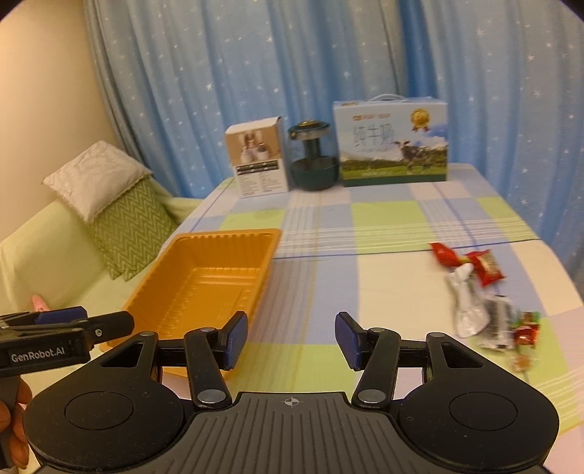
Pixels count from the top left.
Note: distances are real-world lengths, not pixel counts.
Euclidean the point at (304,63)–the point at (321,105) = 6 inches
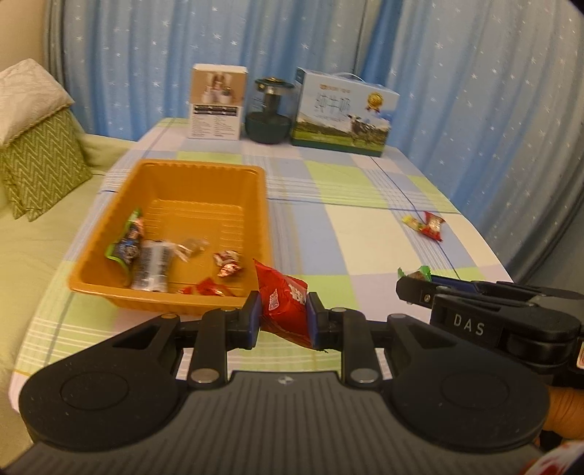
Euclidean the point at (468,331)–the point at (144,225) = 16 inches
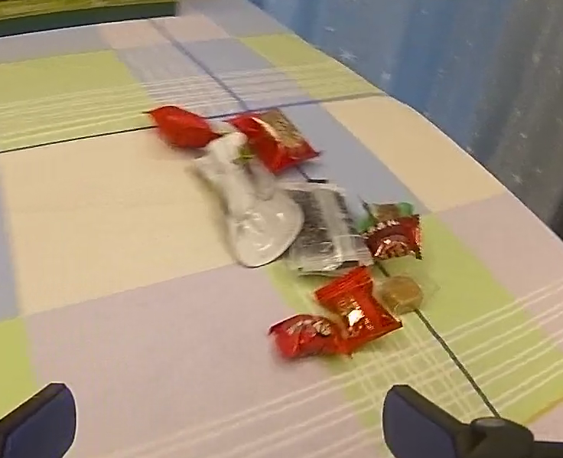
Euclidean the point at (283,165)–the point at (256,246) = 4 inches
